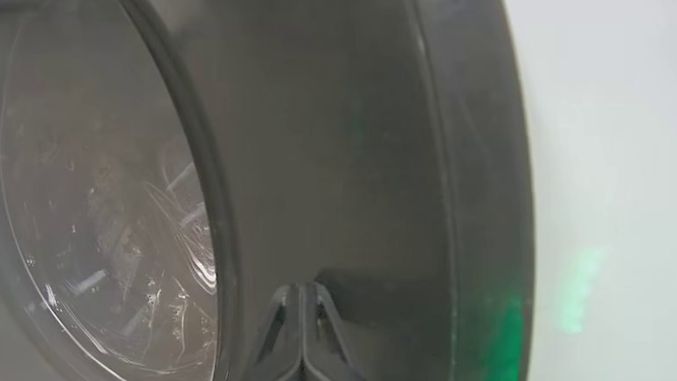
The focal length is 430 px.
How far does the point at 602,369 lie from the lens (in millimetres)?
140

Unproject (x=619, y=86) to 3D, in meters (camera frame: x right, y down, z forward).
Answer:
(0.077, -0.028, 0.133)

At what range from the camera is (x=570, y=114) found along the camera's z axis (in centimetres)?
13.9

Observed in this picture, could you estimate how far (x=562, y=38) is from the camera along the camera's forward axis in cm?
13.8

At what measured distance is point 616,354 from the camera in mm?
138

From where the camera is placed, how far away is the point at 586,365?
0.143 metres

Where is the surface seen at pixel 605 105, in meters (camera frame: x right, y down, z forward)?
(0.075, -0.023, 0.135)

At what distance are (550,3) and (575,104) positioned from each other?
0.096 ft

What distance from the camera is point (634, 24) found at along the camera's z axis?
0.421ft

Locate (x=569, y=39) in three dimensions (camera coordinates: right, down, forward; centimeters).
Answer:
(6.5, -4.2, 13.7)

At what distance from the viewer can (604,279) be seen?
140mm

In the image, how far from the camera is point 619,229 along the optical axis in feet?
0.450

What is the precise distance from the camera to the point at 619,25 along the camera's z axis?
0.131m
